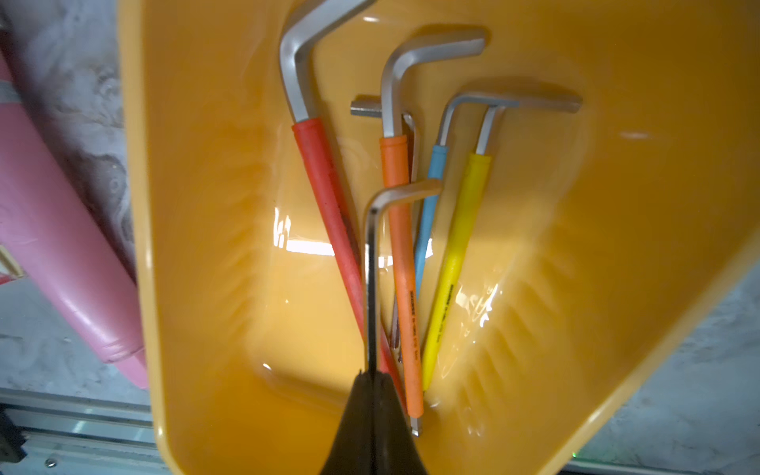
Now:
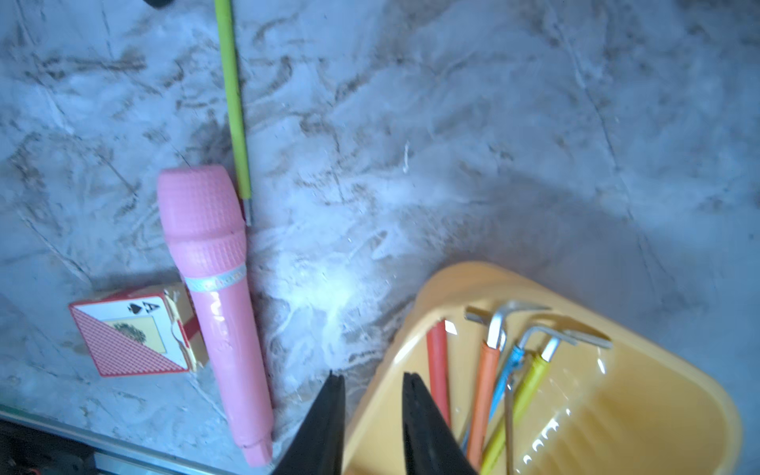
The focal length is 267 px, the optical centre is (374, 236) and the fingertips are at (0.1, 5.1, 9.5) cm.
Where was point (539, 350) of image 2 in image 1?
[473, 142]
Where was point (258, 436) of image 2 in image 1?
[126, 343]
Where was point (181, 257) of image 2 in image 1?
out of view
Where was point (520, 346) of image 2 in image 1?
[442, 139]
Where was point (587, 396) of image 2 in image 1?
[556, 205]
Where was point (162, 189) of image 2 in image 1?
out of view
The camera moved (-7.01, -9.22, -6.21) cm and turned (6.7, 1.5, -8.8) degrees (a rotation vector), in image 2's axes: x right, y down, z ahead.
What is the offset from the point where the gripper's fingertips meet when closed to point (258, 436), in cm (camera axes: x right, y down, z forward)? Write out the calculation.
Same point in image 1: (126, 343)
Lens distortion: small
Without the rotation = (126, 343) rotated by (-6.7, -1.5, 8.8) degrees = (83, 341)
Disparity in x = 83 - 258 = -175 px
Pixels from centre = 83 - 374 = -291 px
Depth = (focal length * move right - pixels from centre * move ahead) / disparity = (267 * (-7.01) - (-291) * (-6.21)) / (-175) = (-1871.67 - 1807.11) / (-175) = -3678.78 / (-175) = 21.0 cm
Right of the camera ~ -9.2 cm
Down from the camera ~ 14.7 cm
From the fingertips = (right, down, depth) - fingertips = (-9.2, 14.7, 21.0) - (0.1, 5.1, 9.5) = (-9.3, 9.6, 11.5) cm
Is that point where the fingertips would close? no
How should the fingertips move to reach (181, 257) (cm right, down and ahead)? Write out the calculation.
Same point in image 1: out of view, so can't triangulate
Estimated depth ~ 15.7 cm
Right of the camera = (x - centre x) * depth / focal length = (181 - 374) * 15.7 / 267 = -11.3 cm
Down from the camera = (y - centre y) * depth / focal length = (257 - 236) * 15.7 / 267 = 1.2 cm
From the fingertips = (right, down, depth) - fingertips = (-11.3, 1.2, 15.7) - (0.1, 5.1, 9.5) = (-11.4, -3.9, 6.2) cm
Is that point where the fingertips would close? no
